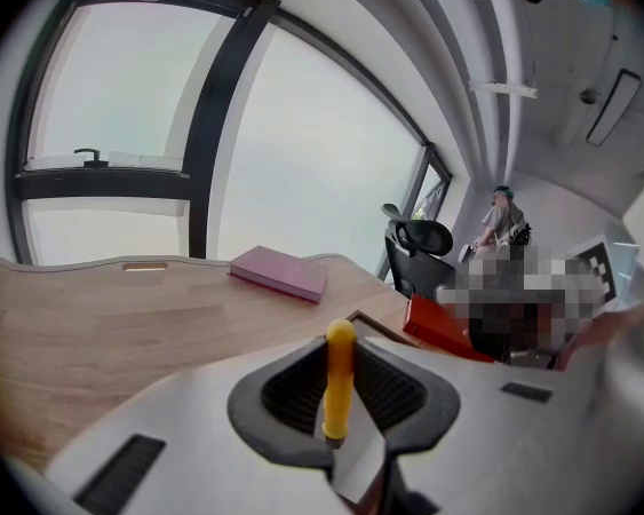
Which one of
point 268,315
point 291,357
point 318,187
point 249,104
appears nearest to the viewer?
point 291,357

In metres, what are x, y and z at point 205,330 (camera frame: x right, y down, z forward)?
(-0.195, 0.121, 0.250)

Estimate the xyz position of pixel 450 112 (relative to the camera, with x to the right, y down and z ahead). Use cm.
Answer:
(92.1, -107.3, 83.5)

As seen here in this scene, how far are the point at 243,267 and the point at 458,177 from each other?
2.710 meters

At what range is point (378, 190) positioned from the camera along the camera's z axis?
1.291m

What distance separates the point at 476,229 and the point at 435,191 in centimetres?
97.5

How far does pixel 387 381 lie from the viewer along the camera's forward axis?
0.068 metres

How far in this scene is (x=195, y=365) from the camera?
19.1 cm

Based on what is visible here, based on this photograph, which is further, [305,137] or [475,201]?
[475,201]

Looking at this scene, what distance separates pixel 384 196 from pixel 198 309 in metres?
1.478

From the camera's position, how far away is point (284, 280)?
398mm

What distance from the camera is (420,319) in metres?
0.370

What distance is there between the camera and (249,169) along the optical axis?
2.392 ft

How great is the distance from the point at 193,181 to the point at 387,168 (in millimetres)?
1300

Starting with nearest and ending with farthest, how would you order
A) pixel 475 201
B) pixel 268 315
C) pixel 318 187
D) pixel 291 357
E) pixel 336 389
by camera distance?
1. pixel 291 357
2. pixel 336 389
3. pixel 268 315
4. pixel 318 187
5. pixel 475 201

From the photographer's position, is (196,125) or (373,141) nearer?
(196,125)

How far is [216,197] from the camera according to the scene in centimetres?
69.4

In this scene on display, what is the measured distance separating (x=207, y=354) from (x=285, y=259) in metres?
0.328

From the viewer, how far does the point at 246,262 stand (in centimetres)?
42.9

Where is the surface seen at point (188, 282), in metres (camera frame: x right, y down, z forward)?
(-0.301, 0.056, 0.339)

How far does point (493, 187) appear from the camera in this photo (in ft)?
6.030

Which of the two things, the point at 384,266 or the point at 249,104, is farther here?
the point at 384,266

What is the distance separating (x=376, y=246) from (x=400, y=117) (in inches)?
45.82
